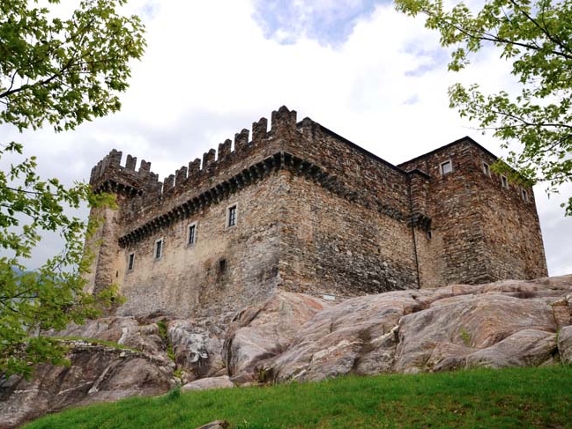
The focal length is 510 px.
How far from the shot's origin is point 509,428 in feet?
23.7

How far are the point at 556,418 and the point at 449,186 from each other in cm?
2159

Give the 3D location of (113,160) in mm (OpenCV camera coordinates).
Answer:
(-11205, -3487, 33146)

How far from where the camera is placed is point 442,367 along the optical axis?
10.9 m

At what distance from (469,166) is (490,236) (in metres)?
3.98

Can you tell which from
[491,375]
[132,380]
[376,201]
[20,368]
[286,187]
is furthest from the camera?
[376,201]

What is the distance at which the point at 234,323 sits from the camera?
1905cm

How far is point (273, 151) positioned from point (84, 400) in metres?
12.2

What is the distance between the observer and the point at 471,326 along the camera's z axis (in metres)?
12.2

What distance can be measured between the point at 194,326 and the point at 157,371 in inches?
152

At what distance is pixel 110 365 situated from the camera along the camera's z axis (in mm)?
17115

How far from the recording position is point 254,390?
38.2ft

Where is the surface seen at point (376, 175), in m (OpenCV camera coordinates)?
(4.73, -2.02, 26.92)

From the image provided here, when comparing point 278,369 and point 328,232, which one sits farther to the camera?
point 328,232

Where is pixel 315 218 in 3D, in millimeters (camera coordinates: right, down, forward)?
(1322, 156, 22746)

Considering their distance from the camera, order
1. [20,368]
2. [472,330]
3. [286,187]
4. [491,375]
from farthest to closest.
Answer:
[286,187]
[472,330]
[491,375]
[20,368]

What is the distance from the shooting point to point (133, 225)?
31.1 meters

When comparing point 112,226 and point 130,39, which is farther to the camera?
point 112,226

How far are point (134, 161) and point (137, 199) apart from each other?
339 centimetres

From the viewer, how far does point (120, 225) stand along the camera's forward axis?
3244 centimetres

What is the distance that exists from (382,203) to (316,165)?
5.01 metres

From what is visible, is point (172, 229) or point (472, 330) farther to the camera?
point (172, 229)

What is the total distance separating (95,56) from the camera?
29.1 feet
